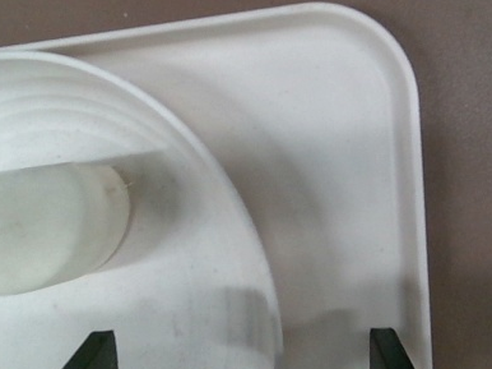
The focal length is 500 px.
[request] Which should be considered farther from the gripper's fingertips, the tray seen at (344,130) or the plate seen at (176,282)?
[reply] tray
[request] Determine whether the bun lies to the left or right of the gripper fingers in image coordinates.
[reply] left
[request] Measured from the bun, is the tray seen at (344,130) up or down in the camera frame?
[reply] up
